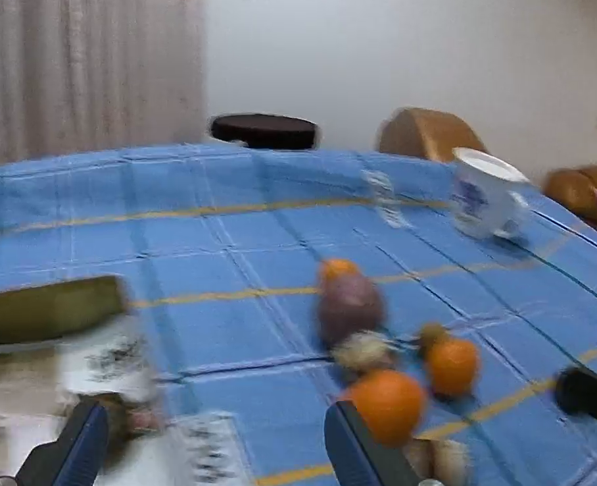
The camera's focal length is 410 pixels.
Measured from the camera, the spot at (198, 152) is 0.465 meters away.
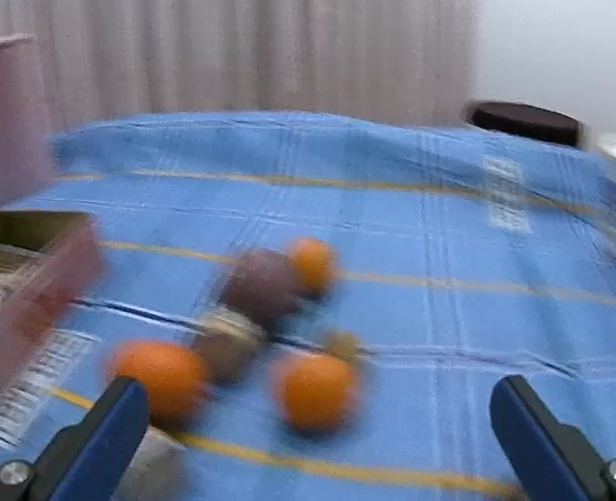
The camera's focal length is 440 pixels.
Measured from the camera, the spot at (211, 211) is 0.409 meters away.
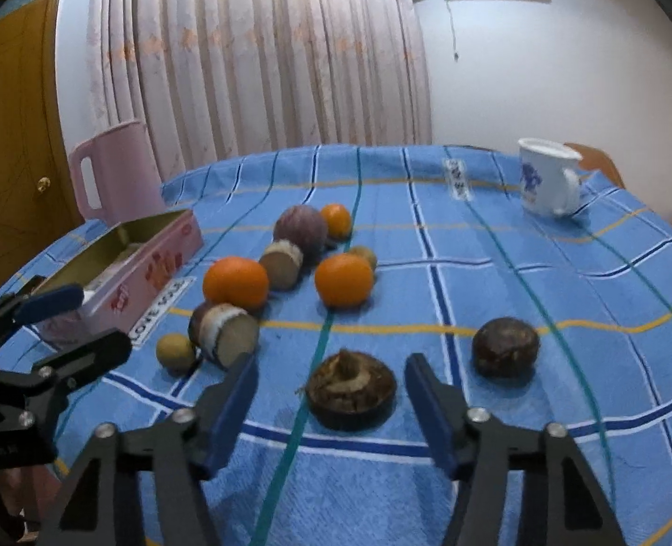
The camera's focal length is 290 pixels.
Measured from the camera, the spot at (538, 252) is 0.234 meters away.
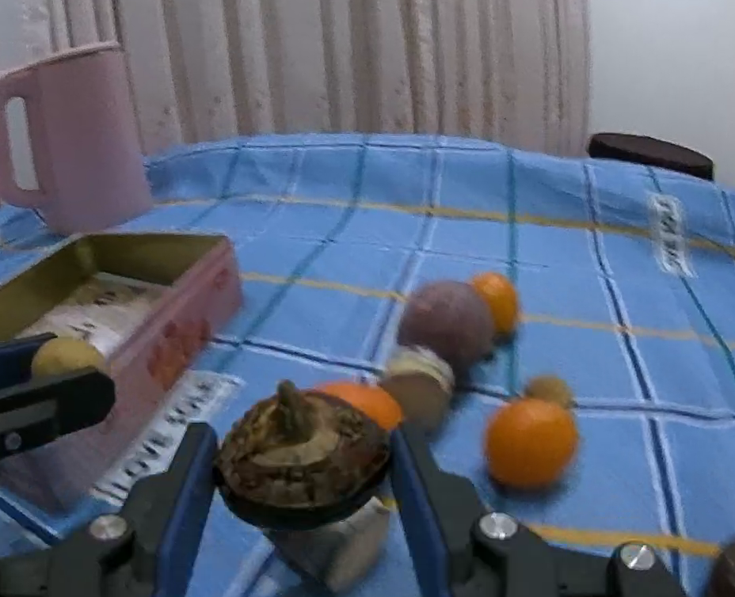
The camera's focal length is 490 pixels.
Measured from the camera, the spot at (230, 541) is 0.159 meters away.
